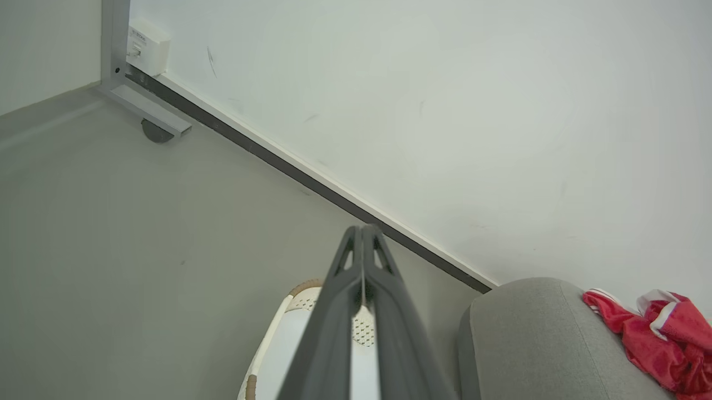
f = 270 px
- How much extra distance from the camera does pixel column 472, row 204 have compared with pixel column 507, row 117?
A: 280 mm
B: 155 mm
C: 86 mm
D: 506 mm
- B
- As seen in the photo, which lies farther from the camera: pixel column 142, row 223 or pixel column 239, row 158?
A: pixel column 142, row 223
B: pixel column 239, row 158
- B
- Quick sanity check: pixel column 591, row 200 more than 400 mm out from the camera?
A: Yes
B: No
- A
